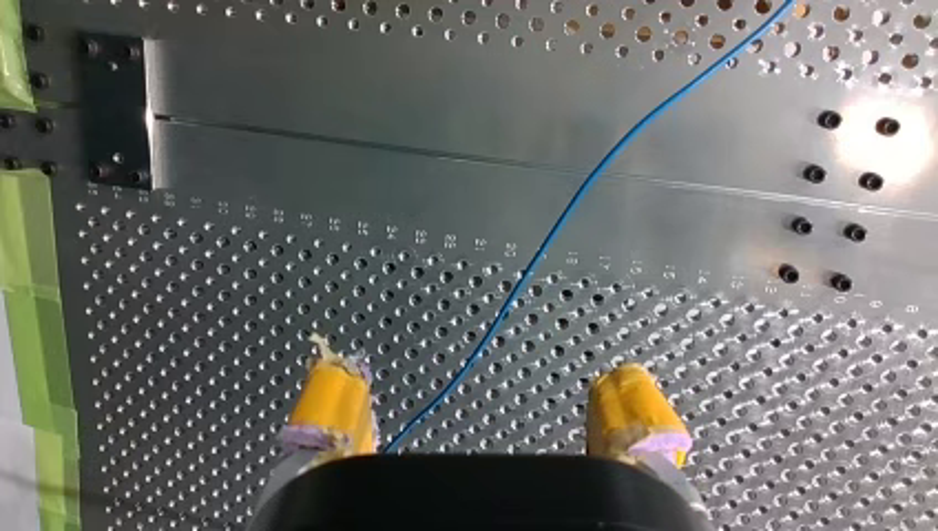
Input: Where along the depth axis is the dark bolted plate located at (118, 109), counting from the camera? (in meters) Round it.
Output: 0.44 meters, roughly.
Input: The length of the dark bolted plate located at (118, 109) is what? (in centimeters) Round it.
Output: Roughly 10 centimeters at its longest.
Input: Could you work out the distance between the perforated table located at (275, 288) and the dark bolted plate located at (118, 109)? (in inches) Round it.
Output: 6 inches or so.
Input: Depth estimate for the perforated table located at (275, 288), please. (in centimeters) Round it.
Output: The depth is 47 centimeters.
